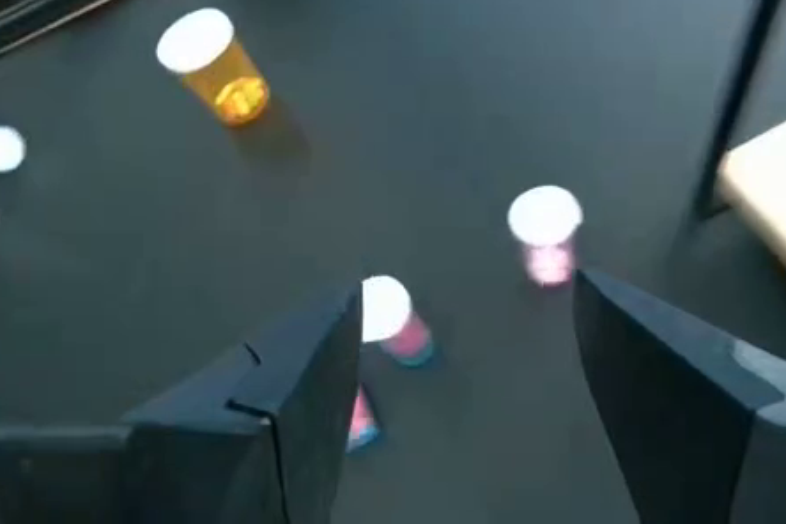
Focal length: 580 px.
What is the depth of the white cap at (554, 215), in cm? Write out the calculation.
Physical span ~ 3.1 cm
Endpoints: (508, 215), (581, 215)
Span in the image = 581 - 508 = 73 px
Distance = focal length * physical span / span in the image = 580 * 3.1 / 73 = 24.6 cm
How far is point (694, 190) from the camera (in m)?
0.303
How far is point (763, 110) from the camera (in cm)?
31.7
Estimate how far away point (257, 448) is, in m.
0.056
